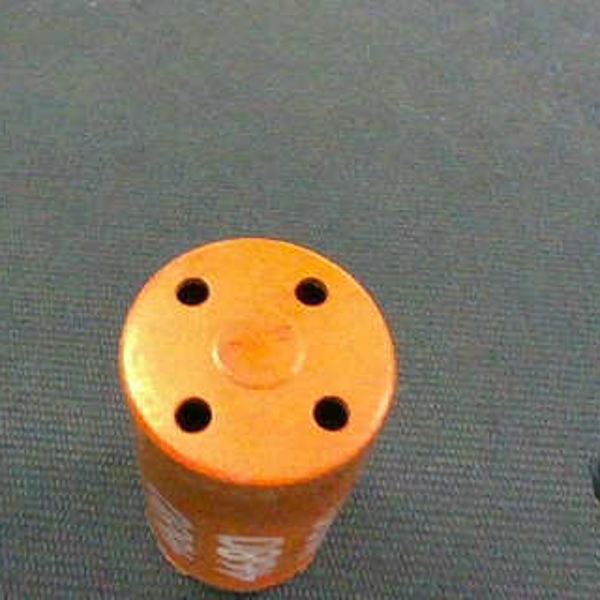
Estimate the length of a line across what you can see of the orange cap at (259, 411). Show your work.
Physical size ≈ 4.0 cm
Edge pixels: (136, 435), (393, 386)
Size in the image = sqrt((393 - 136)^2 + (435 - 386)^2) = 262 px
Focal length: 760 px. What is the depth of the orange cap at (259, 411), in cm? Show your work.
Distance = focal length * physical size / size in the image = 760 * 4.0 / 262 = 11.6 cm
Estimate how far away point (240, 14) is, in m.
0.32
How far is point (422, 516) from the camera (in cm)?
18.4
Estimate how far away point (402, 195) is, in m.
0.25
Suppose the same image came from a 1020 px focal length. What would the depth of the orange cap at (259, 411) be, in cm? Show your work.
Distance = focal length * physical size / size in the image = 1020 * 4.0 / 262 = 15.6 cm
